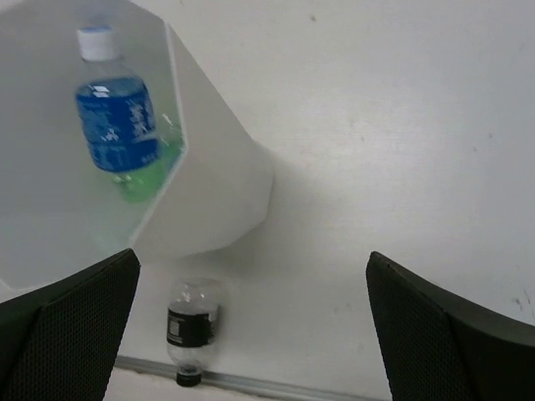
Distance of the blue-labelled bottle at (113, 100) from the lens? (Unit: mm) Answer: Its depth is about 312 millimetres.
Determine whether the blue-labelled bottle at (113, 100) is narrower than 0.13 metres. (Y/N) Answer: Y
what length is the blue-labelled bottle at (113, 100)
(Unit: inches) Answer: I'd put the blue-labelled bottle at (113, 100) at 6.0 inches.
